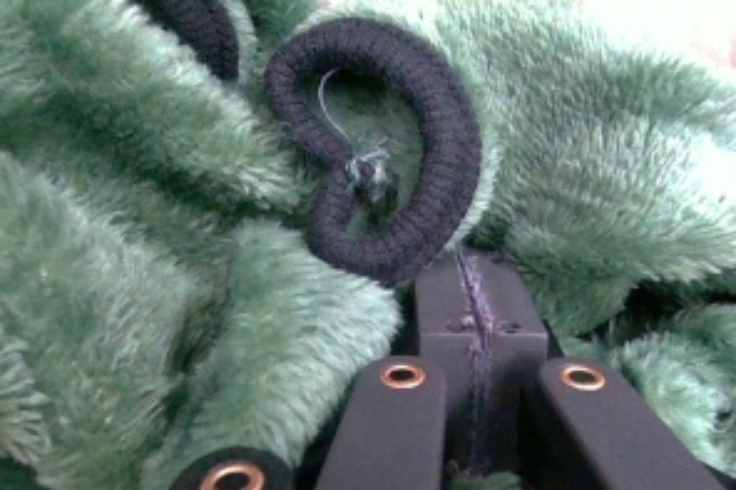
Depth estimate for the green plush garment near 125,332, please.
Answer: 8.3 centimeters
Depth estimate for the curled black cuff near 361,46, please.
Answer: 8.8 centimeters
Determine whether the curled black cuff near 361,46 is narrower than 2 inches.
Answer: Yes
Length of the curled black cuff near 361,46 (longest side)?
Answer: 4.3 centimeters
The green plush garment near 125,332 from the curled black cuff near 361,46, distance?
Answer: 5.9 centimeters
